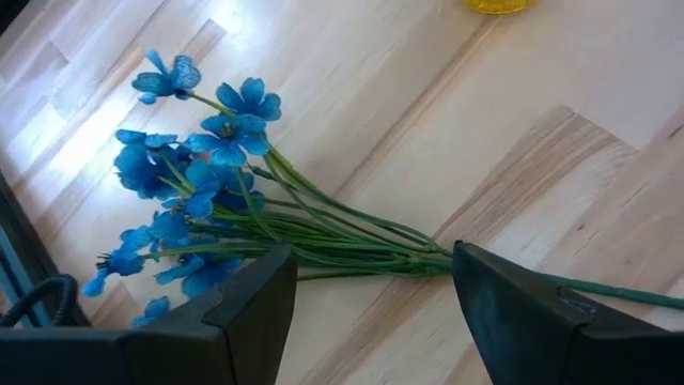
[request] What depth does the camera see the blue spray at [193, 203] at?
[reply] 17.0 centimeters.
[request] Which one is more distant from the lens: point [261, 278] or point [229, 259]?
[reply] Point [229, 259].
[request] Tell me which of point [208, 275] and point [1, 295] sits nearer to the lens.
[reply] Point [208, 275].
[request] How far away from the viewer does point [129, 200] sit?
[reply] 23.8 centimeters.
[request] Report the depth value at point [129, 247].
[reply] 16.9 centimeters.
